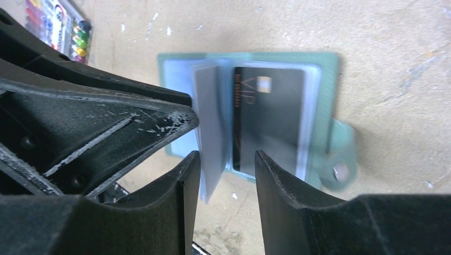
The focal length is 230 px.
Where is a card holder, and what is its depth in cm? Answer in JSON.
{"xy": [211, 133], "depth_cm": 16.7}
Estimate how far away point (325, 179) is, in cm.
15.9
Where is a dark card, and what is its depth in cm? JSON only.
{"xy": [268, 87], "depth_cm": 16.5}
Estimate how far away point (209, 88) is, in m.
0.155
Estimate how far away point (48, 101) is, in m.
0.108
